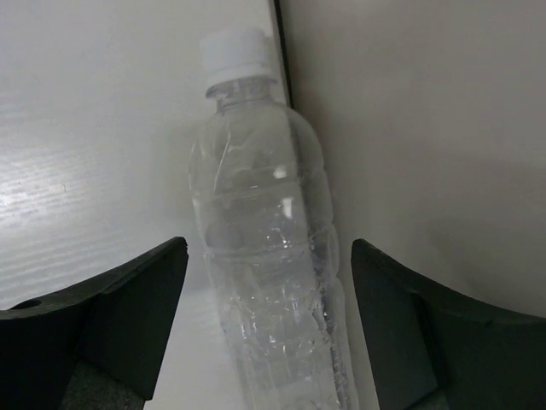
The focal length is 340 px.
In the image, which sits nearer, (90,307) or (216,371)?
(90,307)

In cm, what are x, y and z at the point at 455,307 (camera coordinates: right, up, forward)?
(3.9, -2.3, 7.4)

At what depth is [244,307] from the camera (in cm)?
18.7

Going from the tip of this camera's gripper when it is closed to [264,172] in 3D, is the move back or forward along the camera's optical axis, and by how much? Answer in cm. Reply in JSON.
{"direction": "forward", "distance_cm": 2.3}

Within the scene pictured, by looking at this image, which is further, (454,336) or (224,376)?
(224,376)

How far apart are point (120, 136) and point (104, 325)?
0.11 metres

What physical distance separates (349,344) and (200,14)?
0.21 m

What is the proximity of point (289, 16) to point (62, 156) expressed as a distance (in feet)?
0.44

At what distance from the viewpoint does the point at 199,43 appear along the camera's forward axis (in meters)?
0.17

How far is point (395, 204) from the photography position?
149 mm

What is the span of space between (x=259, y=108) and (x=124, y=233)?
0.10 metres

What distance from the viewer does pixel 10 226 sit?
158 millimetres

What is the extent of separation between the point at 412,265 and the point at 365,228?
0.112 ft

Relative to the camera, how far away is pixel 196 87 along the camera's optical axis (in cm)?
17.0

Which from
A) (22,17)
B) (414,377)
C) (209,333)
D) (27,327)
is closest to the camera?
(27,327)

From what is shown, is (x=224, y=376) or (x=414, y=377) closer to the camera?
(x=414, y=377)

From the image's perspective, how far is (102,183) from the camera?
0.17m

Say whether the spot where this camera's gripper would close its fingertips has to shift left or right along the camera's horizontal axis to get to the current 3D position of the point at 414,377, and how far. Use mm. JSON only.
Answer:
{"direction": "right", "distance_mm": 37}

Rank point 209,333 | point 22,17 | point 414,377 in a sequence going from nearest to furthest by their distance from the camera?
point 414,377, point 22,17, point 209,333

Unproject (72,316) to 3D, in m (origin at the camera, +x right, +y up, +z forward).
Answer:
(-0.043, -0.023, 0.068)

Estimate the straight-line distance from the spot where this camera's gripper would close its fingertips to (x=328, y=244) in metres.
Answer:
0.06

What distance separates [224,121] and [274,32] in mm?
56

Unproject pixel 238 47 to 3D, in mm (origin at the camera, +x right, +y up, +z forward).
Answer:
(-22, 79, 171)

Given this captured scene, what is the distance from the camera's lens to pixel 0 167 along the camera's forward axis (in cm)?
15.2

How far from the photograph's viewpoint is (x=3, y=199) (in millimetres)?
155

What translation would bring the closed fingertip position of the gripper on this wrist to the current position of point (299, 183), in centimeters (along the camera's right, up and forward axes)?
(1.6, 2.9, 3.0)

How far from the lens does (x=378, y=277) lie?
106mm
